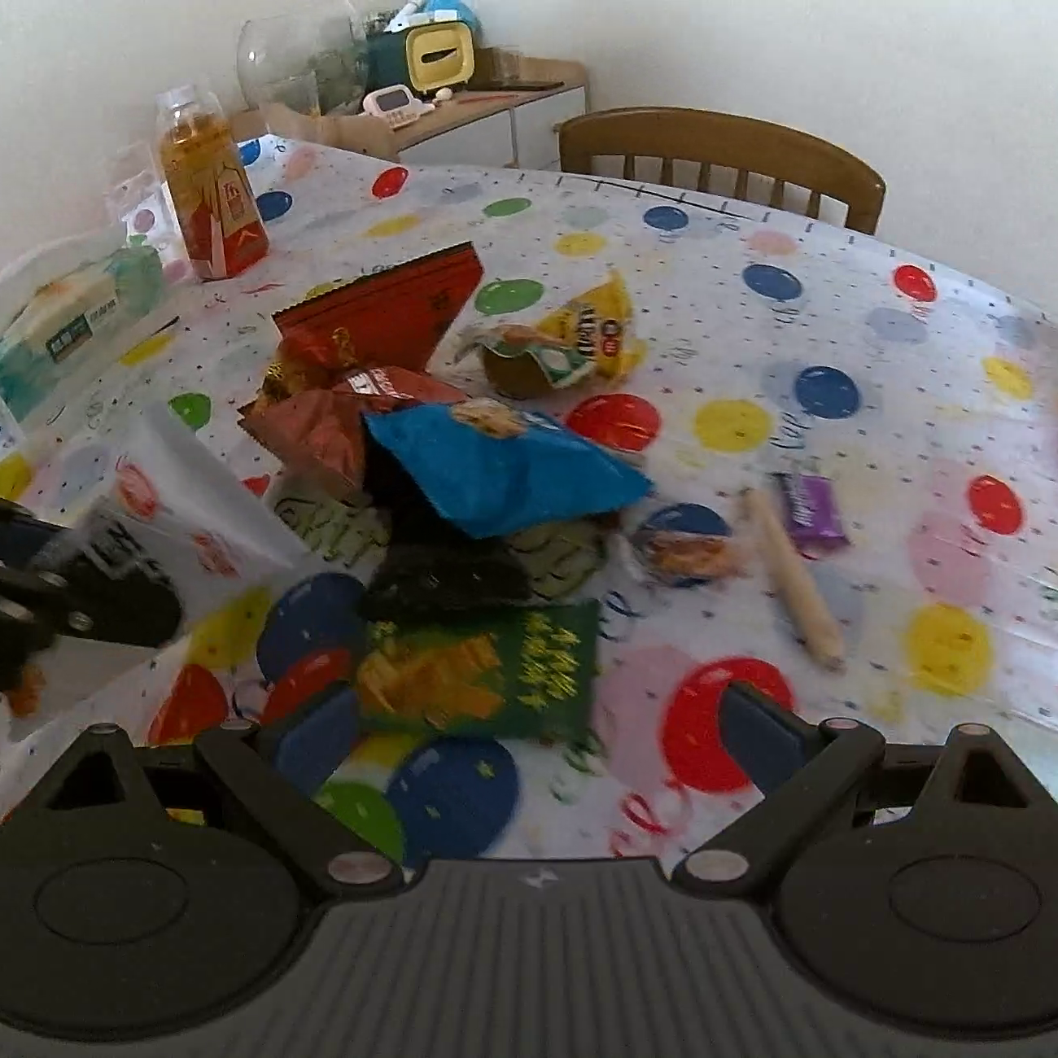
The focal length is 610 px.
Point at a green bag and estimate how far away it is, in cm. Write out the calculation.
Position in the image: (481, 666)
Opposite edges: (361, 662), (596, 673)
Apparent span = sqrt((596 - 361)**2 + (673 - 662)**2) = 235 px
Physical span ~ 7.8 cm
Distance from the camera = focal length * physical span / apparent span = 610 * 7.8 / 235 = 20.2 cm
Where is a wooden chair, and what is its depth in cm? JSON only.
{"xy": [717, 155], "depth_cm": 66.9}
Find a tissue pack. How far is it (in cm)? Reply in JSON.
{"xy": [64, 325], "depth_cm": 29.6}
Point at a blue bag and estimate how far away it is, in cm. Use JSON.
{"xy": [496, 464], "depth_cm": 18.0}
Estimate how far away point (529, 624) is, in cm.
19.8
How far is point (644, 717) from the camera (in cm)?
18.7
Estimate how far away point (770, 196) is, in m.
0.692
